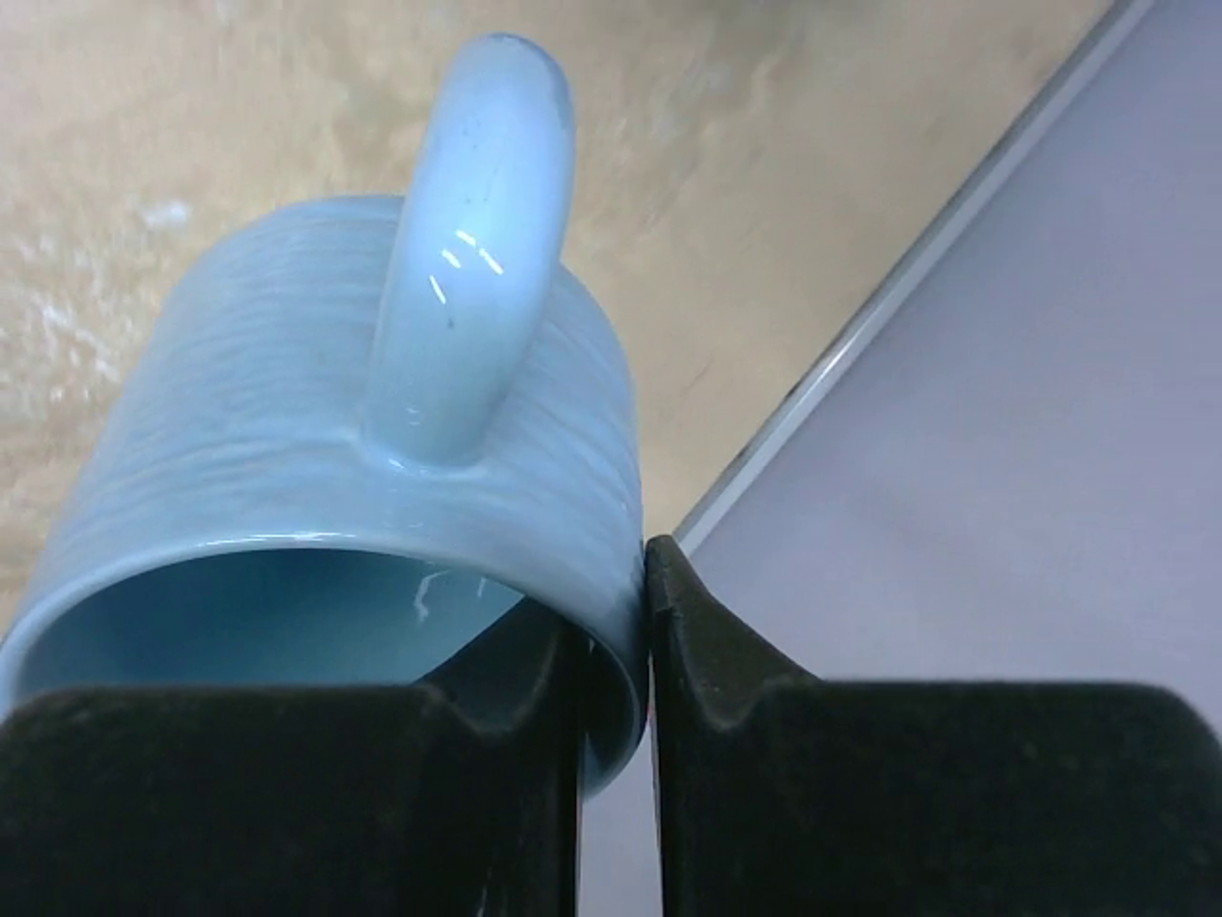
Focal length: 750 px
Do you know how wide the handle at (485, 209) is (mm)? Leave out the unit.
17
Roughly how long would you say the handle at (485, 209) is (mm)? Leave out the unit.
55
